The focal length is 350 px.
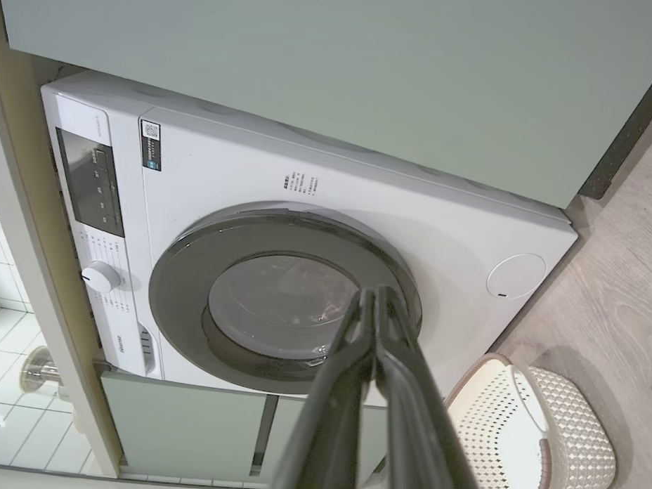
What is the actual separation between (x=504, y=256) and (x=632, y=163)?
0.266 m

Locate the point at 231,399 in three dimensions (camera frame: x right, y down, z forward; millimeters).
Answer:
(-225, 374, 864)

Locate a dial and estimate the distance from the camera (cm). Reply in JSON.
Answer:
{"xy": [100, 276], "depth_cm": 61.5}

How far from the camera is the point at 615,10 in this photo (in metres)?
0.369

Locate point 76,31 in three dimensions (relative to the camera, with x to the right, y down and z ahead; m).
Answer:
(-0.285, -0.244, 0.414)

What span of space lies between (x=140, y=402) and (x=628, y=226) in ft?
3.504

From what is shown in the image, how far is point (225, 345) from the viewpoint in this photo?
2.418 feet

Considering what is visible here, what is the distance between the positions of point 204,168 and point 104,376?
0.576 metres

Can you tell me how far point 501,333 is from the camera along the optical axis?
72.5cm

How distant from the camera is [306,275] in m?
0.637

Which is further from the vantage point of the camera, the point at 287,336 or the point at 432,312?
the point at 287,336

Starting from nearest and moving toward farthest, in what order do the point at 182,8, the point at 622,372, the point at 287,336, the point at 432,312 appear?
the point at 182,8 < the point at 622,372 < the point at 432,312 < the point at 287,336

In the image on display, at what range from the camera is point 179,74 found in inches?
17.07

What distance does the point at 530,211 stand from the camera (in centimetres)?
54.6

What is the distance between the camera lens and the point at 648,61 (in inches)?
15.65

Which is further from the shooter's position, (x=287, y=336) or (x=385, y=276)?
(x=287, y=336)

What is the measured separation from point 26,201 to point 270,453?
90.7 cm

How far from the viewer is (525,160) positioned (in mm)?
483

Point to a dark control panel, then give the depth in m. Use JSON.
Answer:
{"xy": [93, 182], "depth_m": 0.528}
